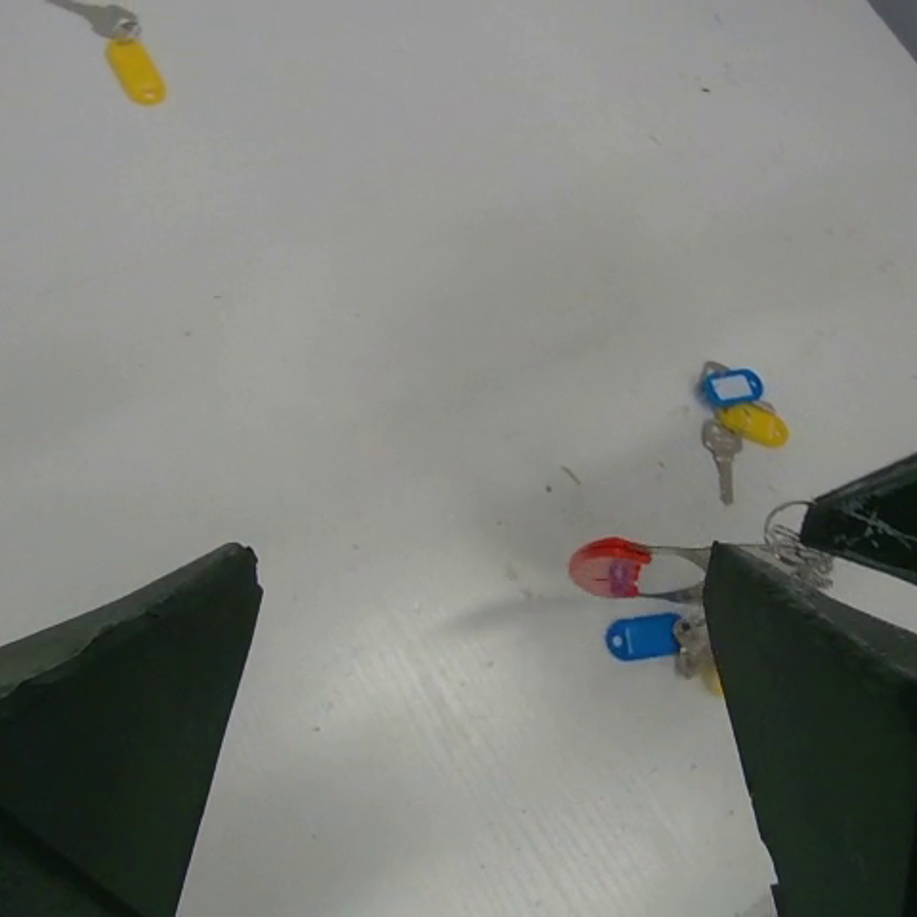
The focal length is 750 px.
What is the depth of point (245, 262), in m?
0.42
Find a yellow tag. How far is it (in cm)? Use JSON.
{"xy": [130, 62], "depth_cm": 44.3}
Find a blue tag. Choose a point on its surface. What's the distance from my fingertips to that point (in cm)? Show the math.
Where the fingertips would meet: at (482, 556), depth: about 14.9 cm
Blue tag: at (631, 639), depth: about 39.3 cm
Ahead = object depth - fingertip depth = 39.3 - 14.9 = 24.4 cm
Right of the fingertips: about 7.8 cm
Down from the fingertips: about 7.3 cm
Straight-line distance = sqrt(ahead^2 + right^2 + down^2) = sqrt(24.4^2 + 7.8^2 + 7.3^2) = 26.6 cm
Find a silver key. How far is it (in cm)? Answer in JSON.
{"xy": [721, 440], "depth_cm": 45.3}
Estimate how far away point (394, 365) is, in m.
0.42
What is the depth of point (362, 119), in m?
0.47
